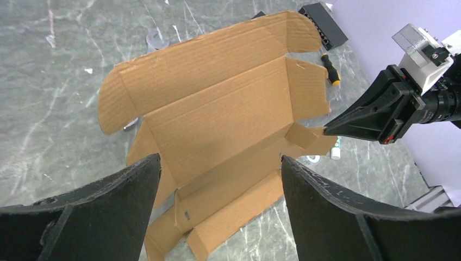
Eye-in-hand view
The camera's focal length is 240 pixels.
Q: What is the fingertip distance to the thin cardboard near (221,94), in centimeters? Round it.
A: 11
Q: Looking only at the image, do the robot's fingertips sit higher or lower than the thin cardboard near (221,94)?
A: lower
